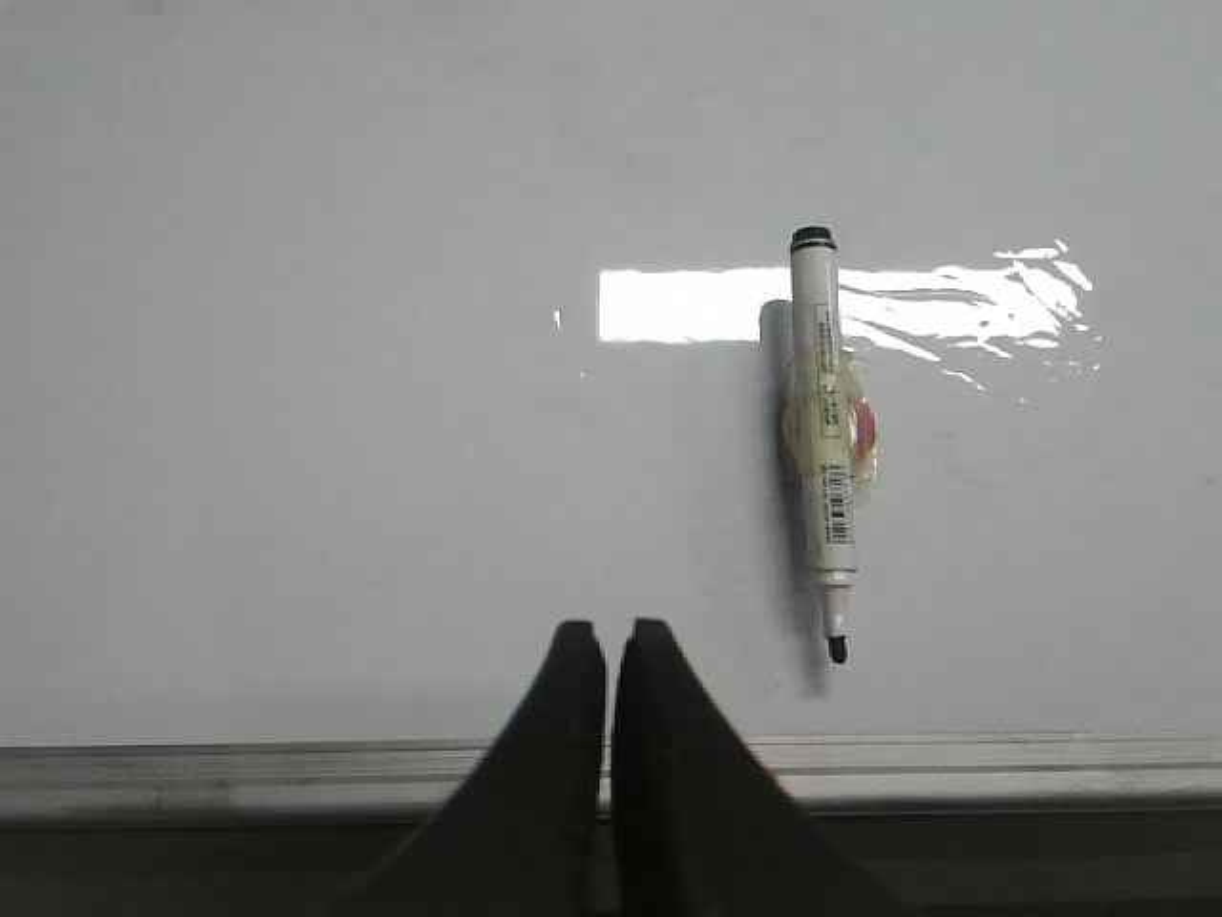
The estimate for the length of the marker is 139 mm.
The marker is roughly 16 mm across.
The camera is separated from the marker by 297 mm.
